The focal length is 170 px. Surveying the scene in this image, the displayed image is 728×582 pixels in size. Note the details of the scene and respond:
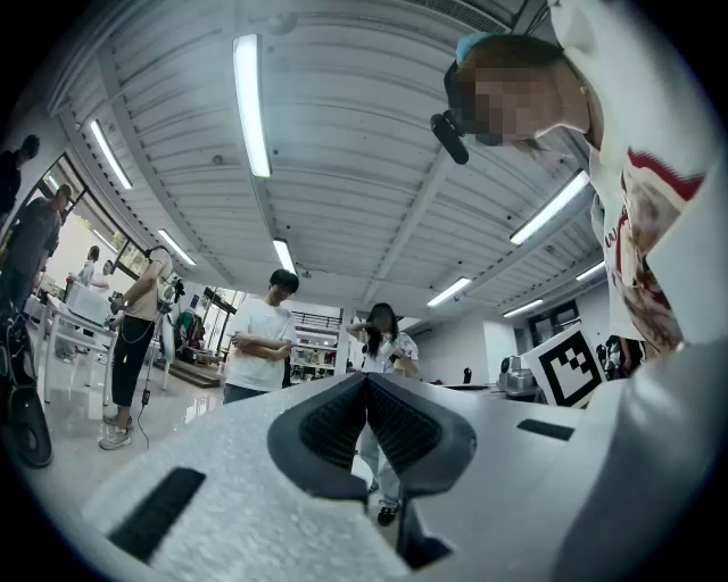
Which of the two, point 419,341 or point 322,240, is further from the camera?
point 419,341

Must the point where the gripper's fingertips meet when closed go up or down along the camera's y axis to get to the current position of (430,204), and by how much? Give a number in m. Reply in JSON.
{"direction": "up", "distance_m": 1.050}

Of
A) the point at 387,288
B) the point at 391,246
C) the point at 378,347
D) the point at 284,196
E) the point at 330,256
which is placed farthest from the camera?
the point at 387,288

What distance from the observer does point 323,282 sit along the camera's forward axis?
13.234 ft

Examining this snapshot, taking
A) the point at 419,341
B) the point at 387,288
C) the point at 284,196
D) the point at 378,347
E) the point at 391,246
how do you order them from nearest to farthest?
the point at 378,347, the point at 284,196, the point at 391,246, the point at 387,288, the point at 419,341

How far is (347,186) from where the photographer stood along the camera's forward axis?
1.83 m

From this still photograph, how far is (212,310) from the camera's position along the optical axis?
16.088 ft

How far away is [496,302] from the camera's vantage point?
13.918 ft

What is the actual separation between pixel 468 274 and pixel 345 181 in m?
2.92

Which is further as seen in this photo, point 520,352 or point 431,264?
point 520,352

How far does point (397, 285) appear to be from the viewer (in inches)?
146.88

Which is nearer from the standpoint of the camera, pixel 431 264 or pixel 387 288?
pixel 431 264

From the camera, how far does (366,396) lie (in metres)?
0.10

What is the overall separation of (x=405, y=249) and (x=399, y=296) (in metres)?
1.68

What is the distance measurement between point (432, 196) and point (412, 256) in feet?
4.22

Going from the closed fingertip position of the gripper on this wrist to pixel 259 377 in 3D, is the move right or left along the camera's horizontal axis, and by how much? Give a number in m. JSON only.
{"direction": "left", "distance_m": 0.642}

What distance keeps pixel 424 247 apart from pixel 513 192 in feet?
4.88

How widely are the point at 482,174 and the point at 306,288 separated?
421.9 centimetres

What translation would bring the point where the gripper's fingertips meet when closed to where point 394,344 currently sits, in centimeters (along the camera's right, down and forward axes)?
(22.0, 36.7, 117.7)

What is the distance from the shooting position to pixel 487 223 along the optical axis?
2.04 m

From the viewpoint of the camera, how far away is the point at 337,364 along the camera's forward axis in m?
3.71

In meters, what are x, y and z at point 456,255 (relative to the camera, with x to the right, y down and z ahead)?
(1.594, -0.624, 2.735)

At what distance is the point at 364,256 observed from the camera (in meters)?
3.04

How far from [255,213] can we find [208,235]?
1453mm

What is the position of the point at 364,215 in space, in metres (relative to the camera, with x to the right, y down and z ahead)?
(-0.002, -1.029, 2.213)

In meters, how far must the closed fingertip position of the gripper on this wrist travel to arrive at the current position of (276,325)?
1.20

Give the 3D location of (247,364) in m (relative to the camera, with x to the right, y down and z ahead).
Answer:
(-0.706, 0.442, 0.869)
